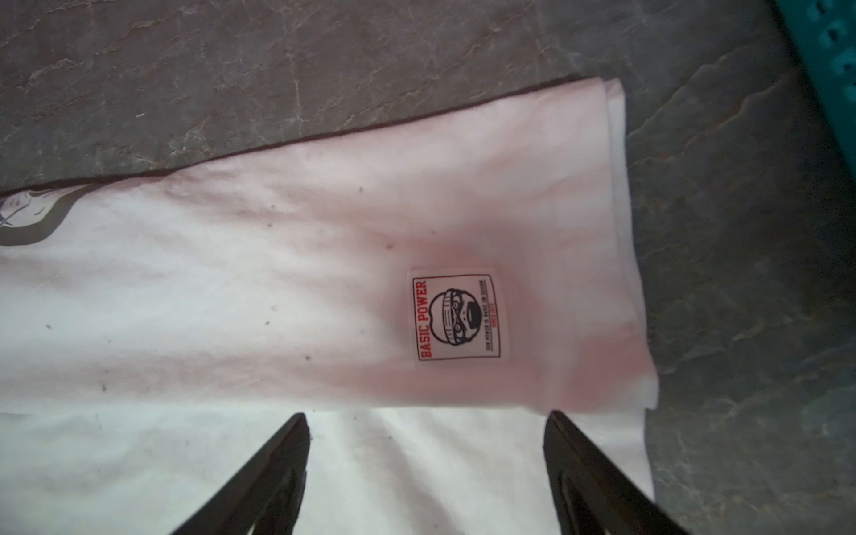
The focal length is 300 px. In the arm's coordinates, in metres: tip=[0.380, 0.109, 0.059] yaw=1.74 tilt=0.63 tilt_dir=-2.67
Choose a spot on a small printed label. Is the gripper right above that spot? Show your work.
Small printed label: pixel (456, 303)
Where the gripper would land: (438, 396)
Gap right in the image ≈ 0.009 m
Gap up in the image ≈ 0.038 m
Image right, in the arm's axes = (cos(yaw), sin(yaw)) = (cos(1.74), sin(1.74)) = (-0.168, 0.986)
Image up, in the arm's axes = (-sin(yaw), cos(yaw)) = (-0.986, -0.168)
Move = gap right × image right + gap up × image up = 0.009 × (-0.168, 0.986) + 0.038 × (-0.986, -0.168) = (-0.039, 0.002) m
Goal = tip + move = (0.380, 0.109) + (-0.039, 0.002) = (0.341, 0.111) m
Distance to move = √((-0.039)² + 0.002²) = 0.039 m
Lined up (within 0.02 m)? 0.039 ≥ 0.02, so no
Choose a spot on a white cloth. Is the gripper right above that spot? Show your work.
White cloth: pixel (206, 307)
Where the gripper would land: (438, 396)
Gap right in the image ≈ -0.112 m
Gap up in the image ≈ 0.037 m
Image right, in the arm's axes = (cos(yaw), sin(yaw)) = (cos(1.74), sin(1.74)) = (-0.168, 0.986)
Image up, in the arm's axes = (-sin(yaw), cos(yaw)) = (-0.986, -0.168)
Move = gap right × image right + gap up × image up = -0.112 × (-0.168, 0.986) + 0.037 × (-0.986, -0.168) = (-0.018, -0.117) m
Goal = tip + move = (0.380, 0.109) + (-0.018, -0.117) = (0.362, -0.008) m
Distance to move = √((-0.018)² + (-0.117)²) = 0.118 m
Lined up (within 0.02 m)? 0.118 ≥ 0.02, so no
